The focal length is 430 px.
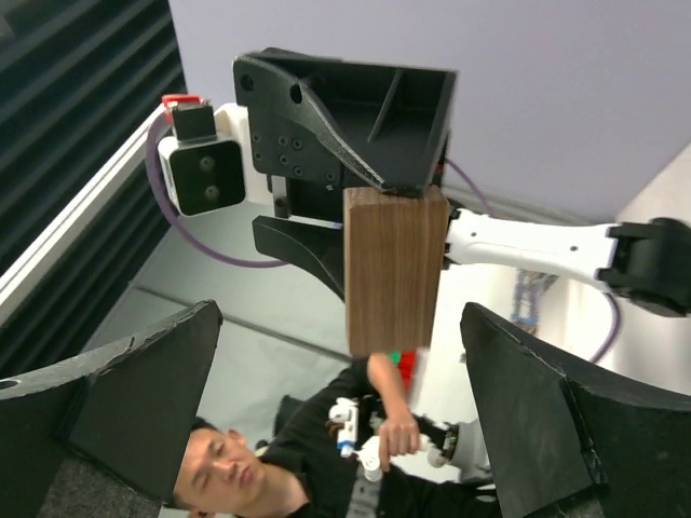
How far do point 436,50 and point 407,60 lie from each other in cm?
5.1

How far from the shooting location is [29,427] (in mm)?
64

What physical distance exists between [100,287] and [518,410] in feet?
11.322

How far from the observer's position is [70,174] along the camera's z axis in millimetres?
2431

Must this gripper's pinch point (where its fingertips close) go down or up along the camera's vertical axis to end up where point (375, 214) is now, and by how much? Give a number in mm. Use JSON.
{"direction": "up", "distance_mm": 31}

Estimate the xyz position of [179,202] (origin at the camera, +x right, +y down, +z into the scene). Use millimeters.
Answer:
(-99, -31, 241)

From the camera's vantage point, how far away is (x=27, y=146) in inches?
82.41

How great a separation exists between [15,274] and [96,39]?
7.510 feet

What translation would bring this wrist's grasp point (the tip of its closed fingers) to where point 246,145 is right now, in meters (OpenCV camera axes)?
(-0.057, -0.083, 0.097)

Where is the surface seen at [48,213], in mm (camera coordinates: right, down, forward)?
(-1719, -245, 2354)

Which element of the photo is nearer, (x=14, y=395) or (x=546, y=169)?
(x=14, y=395)

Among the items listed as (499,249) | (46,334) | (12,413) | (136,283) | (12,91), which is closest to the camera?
(12,413)

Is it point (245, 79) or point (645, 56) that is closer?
point (245, 79)

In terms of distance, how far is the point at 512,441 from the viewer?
101 millimetres

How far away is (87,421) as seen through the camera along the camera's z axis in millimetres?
78

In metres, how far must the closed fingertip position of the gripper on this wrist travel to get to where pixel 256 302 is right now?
2.992

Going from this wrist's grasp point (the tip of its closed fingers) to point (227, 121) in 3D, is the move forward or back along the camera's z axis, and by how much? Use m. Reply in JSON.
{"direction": "forward", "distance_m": 0.097}

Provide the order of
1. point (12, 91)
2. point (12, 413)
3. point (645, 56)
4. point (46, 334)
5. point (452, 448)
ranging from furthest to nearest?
point (46, 334), point (12, 91), point (452, 448), point (645, 56), point (12, 413)

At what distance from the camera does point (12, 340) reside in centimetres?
242.2

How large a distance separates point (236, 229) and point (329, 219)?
3143 millimetres

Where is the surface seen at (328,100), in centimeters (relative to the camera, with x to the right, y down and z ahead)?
(-1.1, -6.9, 18.7)

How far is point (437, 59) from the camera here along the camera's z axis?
2.106 ft

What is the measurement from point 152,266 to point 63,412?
11.394ft

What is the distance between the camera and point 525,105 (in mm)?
653

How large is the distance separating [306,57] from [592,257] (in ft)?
1.229

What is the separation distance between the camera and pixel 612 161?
0.682 metres

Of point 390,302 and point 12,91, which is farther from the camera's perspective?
point 12,91
